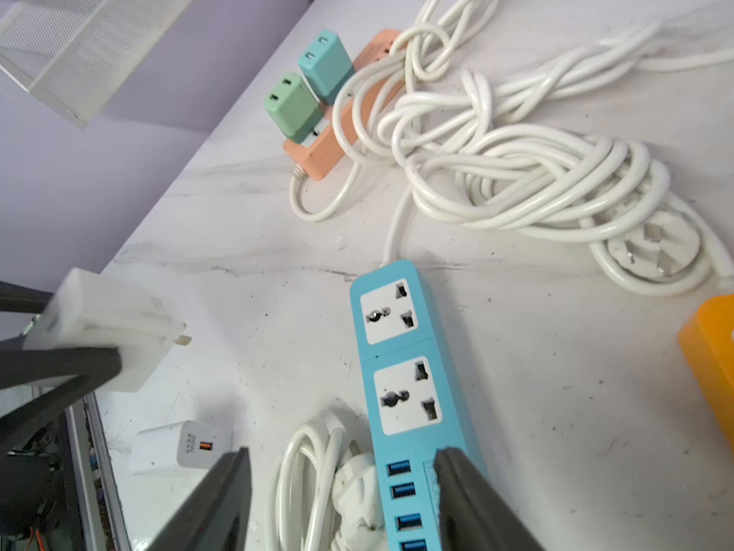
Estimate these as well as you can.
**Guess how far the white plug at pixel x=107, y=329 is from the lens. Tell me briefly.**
Around 0.168 m.

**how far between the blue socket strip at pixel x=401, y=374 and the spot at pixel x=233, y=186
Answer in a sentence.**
I'd say 0.332 m.

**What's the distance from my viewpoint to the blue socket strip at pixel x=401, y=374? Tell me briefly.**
0.207 m or so.

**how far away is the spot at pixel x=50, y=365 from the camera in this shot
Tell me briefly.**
About 0.150 m.

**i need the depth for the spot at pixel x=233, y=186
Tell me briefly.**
About 0.431 m from the camera.

